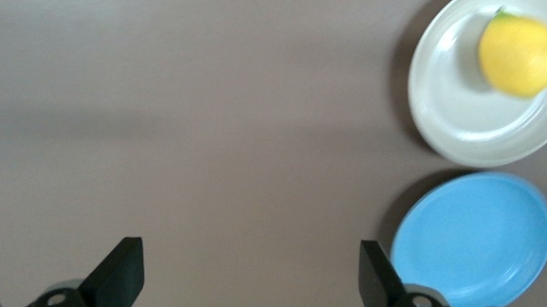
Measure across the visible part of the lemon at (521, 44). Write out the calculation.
Actual span ≈ 7.2 cm
Edges: (509, 94), (529, 18)
Span in pixels = √((529 − 509)² + (94 − 18)²) = 79 px
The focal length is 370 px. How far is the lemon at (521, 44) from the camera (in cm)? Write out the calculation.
Distance = focal length × actual span ÷ span in pixels = 370 × 7.2 ÷ 79 = 33.7 cm
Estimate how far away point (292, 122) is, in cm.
40.0
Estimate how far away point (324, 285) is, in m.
0.458
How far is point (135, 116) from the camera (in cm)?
38.5
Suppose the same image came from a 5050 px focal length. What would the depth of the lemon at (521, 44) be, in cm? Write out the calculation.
Distance = focal length × actual span ÷ span in pixels = 5050 × 7.2 ÷ 79 = 460.3 cm
